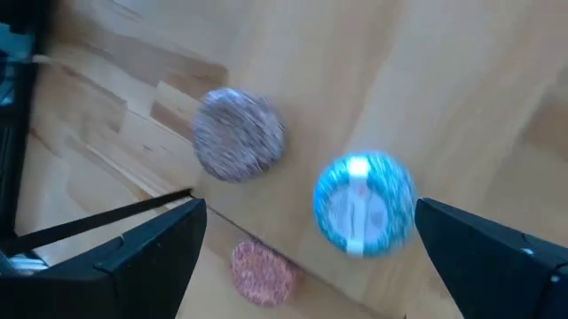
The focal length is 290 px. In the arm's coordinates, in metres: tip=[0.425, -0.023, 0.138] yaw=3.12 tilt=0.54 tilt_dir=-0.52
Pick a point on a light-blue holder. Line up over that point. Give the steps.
Light-blue holder: pixel (364, 204)
Where the gripper would land: (353, 183)
Offset right in the picture ≈ 0.007 m
Offset up in the picture ≈ -0.011 m
Picture right, in the arm's axes = (cos(yaw), sin(yaw)) = (cos(3.12), sin(3.12)) = (-1.000, 0.022)
Picture up, in the arm's axes = (-sin(yaw), cos(yaw)) = (-0.022, -1.000)
Move = offset right × picture right + offset up × picture up = 0.007 × (-1.000, 0.022) + (-0.011) × (-0.022, -1.000) = (-0.007, 0.011) m
Target = tip + move = (0.425, -0.023) + (-0.007, 0.011) = (0.418, -0.012) m
Length of the move = √((-0.007)² + 0.011²) = 0.013 m
Lined up before moving (within 0.02 m)? 0.013 < 0.02, so yes
